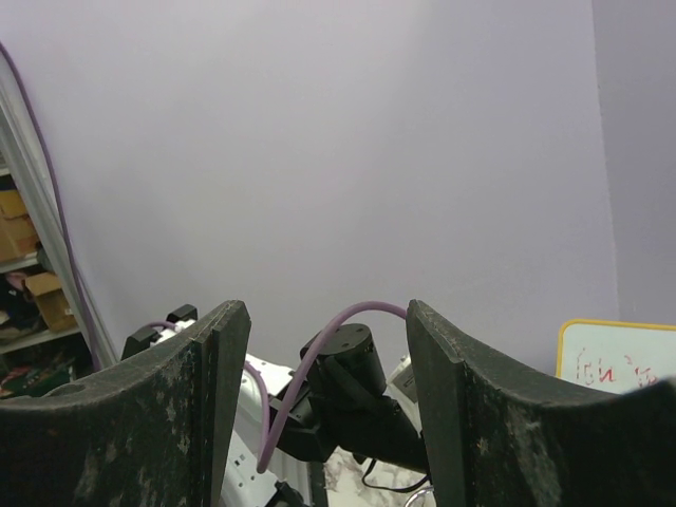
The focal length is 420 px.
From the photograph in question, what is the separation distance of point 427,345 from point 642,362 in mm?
602

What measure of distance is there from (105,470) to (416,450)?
1.067ft

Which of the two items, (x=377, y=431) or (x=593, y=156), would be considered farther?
(x=593, y=156)

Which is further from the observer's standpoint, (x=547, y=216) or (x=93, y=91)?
(x=547, y=216)

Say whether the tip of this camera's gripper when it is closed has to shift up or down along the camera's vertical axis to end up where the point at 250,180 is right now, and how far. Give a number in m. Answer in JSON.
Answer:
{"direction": "up", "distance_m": 0.154}

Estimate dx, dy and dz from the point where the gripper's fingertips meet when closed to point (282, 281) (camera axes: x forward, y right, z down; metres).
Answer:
(0.633, -0.105, 0.027)

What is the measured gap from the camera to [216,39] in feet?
2.204

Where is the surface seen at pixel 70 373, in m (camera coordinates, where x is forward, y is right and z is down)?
(2.014, -1.333, 0.575)

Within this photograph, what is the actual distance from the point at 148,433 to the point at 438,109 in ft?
2.535

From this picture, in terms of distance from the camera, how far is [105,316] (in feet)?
2.450

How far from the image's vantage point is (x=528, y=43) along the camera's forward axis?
75.0 cm

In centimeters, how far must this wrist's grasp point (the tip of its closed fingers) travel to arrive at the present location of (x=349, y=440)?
28.3

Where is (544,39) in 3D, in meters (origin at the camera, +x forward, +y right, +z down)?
(0.753, 0.374, -0.399)

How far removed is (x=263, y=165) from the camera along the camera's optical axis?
28.68 inches

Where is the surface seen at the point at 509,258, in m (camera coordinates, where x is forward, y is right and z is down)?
(0.844, 0.344, 0.003)

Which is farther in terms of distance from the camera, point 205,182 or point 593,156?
point 593,156

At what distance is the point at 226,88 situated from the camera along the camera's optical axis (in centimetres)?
69.0

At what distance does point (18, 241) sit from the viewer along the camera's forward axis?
6.105 ft

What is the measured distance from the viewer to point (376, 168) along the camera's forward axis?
29.92 inches

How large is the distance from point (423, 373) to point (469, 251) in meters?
0.750

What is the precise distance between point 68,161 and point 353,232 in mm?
500

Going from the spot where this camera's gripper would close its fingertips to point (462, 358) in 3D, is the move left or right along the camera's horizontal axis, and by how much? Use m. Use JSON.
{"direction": "right", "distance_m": 0.032}

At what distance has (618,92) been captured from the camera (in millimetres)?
755

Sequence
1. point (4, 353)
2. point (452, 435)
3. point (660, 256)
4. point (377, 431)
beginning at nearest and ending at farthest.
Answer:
point (452, 435) → point (377, 431) → point (660, 256) → point (4, 353)

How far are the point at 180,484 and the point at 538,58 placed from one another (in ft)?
2.904

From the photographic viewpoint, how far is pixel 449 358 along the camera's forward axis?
0.089m

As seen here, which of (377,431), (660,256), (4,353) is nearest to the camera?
(377,431)
